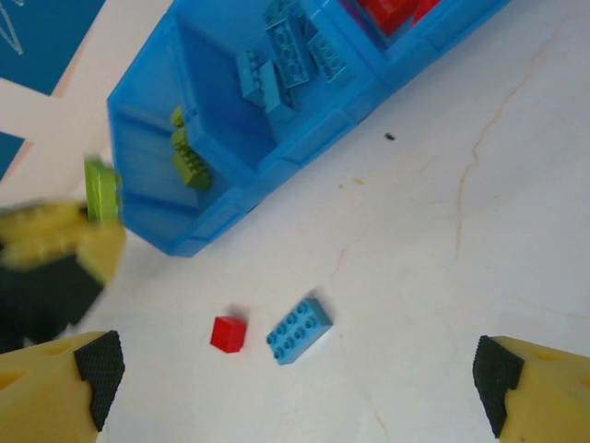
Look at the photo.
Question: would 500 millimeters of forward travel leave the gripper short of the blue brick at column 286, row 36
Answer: no

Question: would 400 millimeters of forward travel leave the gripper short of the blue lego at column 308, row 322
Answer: no

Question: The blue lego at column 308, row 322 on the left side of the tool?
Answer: no

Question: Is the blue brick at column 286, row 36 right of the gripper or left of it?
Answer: left

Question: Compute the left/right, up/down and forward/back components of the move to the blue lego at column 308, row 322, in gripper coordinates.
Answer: right: 11 millimeters, down: 158 millimeters, forward: 185 millimeters

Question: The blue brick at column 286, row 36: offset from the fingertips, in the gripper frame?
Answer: left: 12 millimeters, up: 76 millimeters, forward: 360 millimeters

